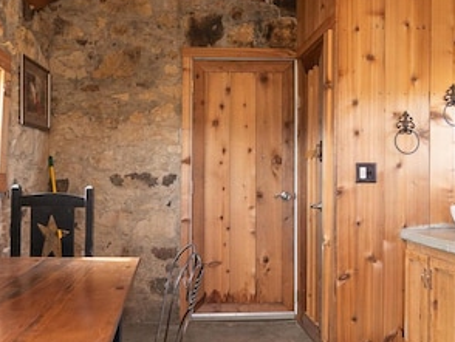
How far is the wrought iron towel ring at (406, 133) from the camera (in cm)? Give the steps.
Edge pixels: (406, 110), (405, 155)
Actual size ≈ 26.4 cm
Apparent size = √((406 - 405)² + (155 - 110)²) = 45 px
Focal length ≈ 540 px
Depth = focal length · actual size / apparent size = 540 · 26.4 / 45 = 316.8 cm
